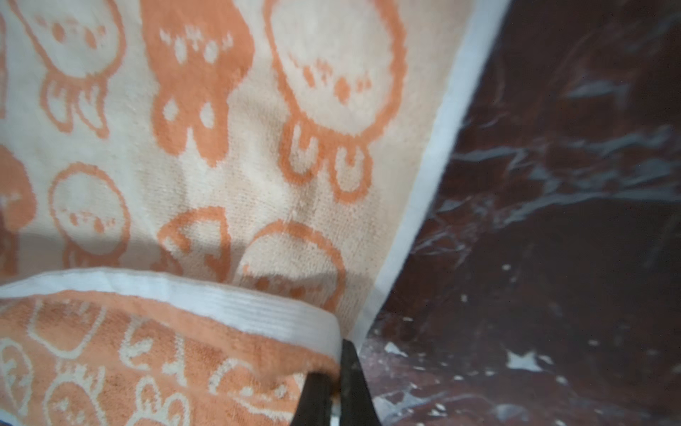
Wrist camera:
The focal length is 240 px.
Prompt: Of the spot at [314, 389] and the spot at [167, 156], which is a longer way from the camera?
Response: the spot at [167, 156]

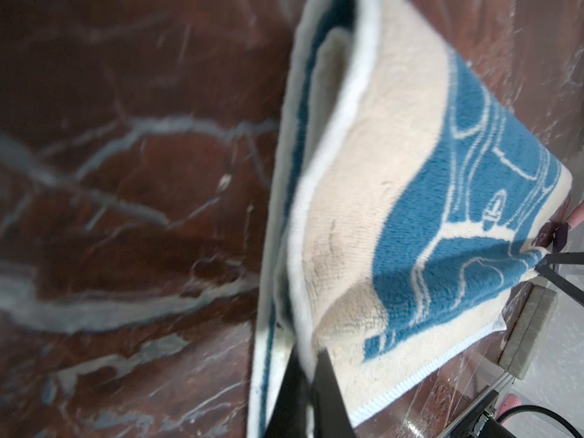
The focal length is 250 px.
Prompt: Of the spot at [473, 64] and the spot at [490, 199], which is a longer way from the camera?
Response: the spot at [490, 199]

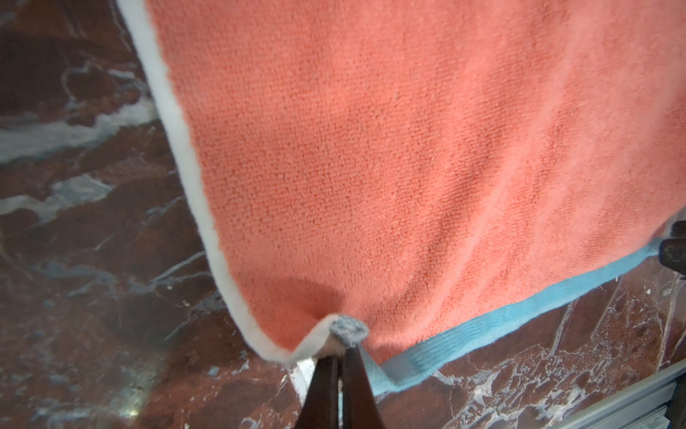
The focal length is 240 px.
Prompt: Of the spot at [227, 349] and the spot at [590, 402], which is a longer way from the camera?
Response: the spot at [590, 402]

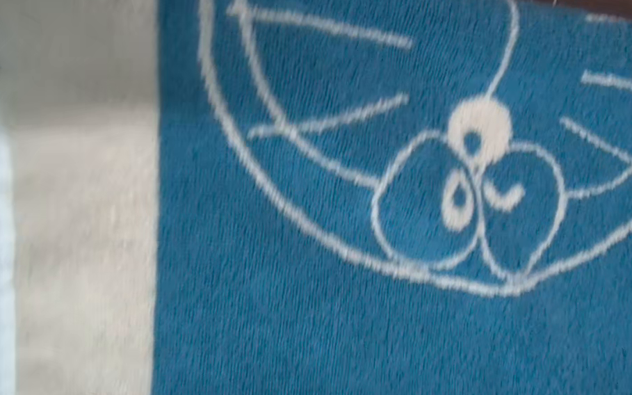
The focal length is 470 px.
Prompt: Of the spot at [541, 244] and the spot at [42, 329], which is a longer way from the camera?
Response: the spot at [541, 244]

